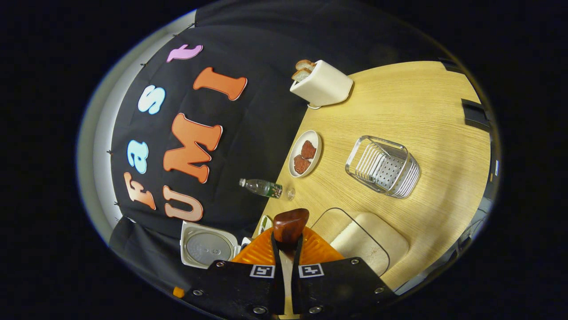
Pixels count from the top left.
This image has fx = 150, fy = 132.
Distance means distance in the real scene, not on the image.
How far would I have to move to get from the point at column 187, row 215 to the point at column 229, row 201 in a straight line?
37.9 cm
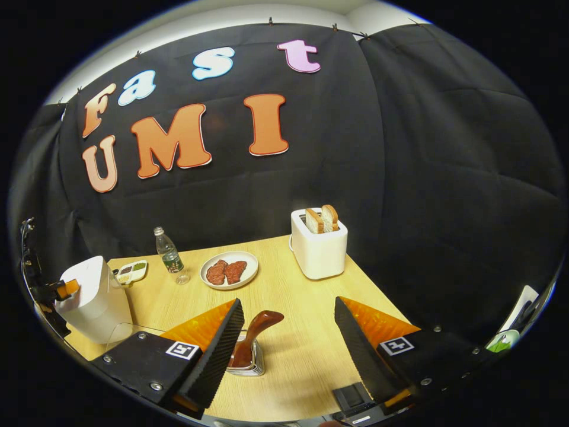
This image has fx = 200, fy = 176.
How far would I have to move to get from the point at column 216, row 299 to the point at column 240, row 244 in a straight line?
34.0 cm
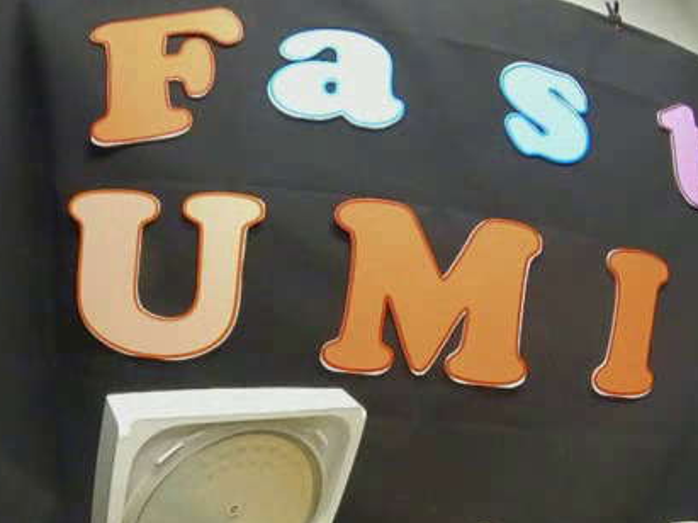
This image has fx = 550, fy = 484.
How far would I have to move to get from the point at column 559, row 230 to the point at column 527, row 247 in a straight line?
8.5 cm
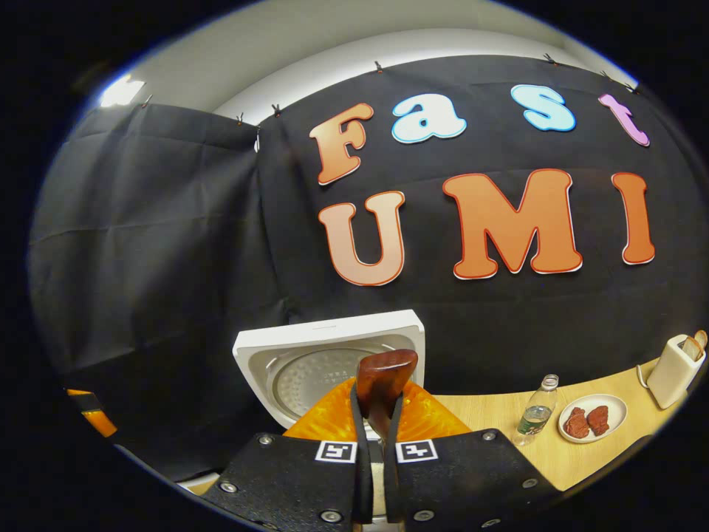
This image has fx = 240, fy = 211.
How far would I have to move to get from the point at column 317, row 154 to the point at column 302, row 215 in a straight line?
26.9 cm
